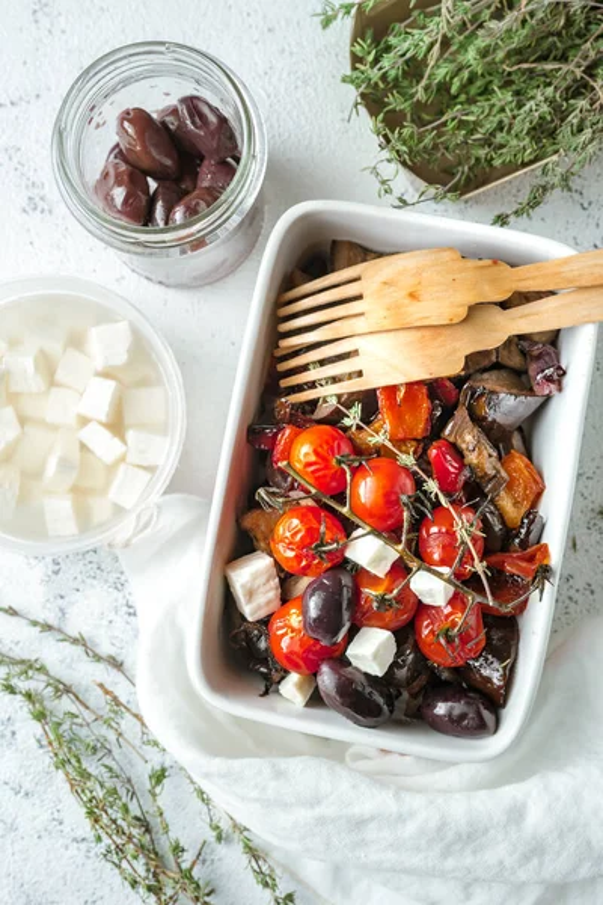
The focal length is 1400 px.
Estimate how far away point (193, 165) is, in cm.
64.1
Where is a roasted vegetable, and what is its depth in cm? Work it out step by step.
Position in the image: (477, 451)
Endpoints: (454, 414), (499, 492)
Apparent size = sqrt((499 - 454)^2 + (492 - 414)^2) = 90 px
Physical size: about 3.9 cm
Depth = focal length * physical size / apparent size = 1400 * 3.9 / 90 = 60.7 cm
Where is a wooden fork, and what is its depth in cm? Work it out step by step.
Position in the image: (431, 344)
Endpoints: (281, 383), (600, 302)
Apparent size = sqrt((600 - 281)^2 + (383 - 302)^2) = 329 px
Physical size: about 13.8 cm
Depth = focal length * physical size / apparent size = 1400 * 13.8 / 329 = 58.7 cm
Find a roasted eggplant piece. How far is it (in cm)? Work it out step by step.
Position in the image: (493, 659)
Endpoints: (486, 694), (505, 616)
Apparent size = sqrt((505 - 486)^2 + (694 - 616)^2) = 80 px
Physical size: about 3.5 cm
Depth = focal length * physical size / apparent size = 1400 * 3.5 / 80 = 61.2 cm
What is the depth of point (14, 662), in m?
0.689
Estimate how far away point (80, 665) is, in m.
0.699
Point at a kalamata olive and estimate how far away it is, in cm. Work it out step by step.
Position in the image: (459, 711)
Endpoints: (422, 702), (496, 723)
Apparent size = sqrt((496 - 422)^2 + (723 - 702)^2) = 77 px
Physical size: about 3.3 cm
Depth = focal length * physical size / apparent size = 1400 * 3.3 / 77 = 60.0 cm
